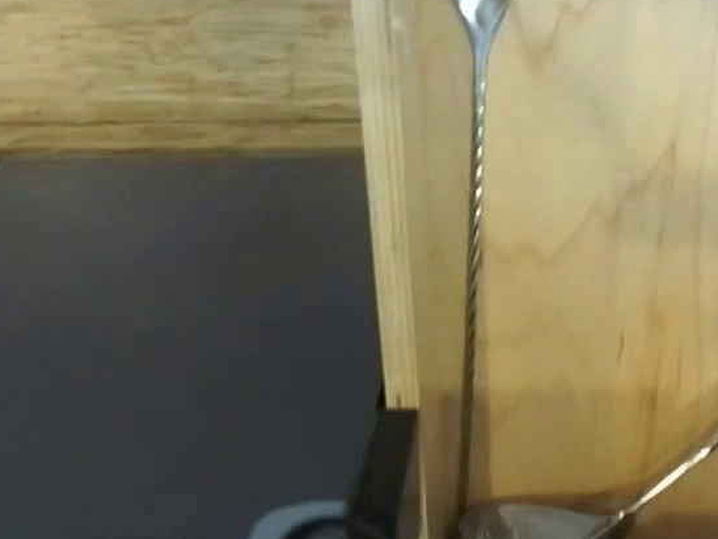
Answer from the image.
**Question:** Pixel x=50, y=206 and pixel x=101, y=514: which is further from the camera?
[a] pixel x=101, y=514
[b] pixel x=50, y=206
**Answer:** [b]

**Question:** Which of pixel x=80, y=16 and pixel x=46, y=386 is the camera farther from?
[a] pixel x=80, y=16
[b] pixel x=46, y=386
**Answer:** [a]

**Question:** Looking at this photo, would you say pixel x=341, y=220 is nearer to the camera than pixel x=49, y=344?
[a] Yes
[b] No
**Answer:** [b]

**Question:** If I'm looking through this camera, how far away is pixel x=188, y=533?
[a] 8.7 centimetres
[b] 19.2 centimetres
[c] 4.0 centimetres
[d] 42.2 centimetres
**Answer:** [d]

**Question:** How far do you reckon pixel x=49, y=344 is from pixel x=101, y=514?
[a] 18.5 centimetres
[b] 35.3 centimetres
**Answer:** [a]

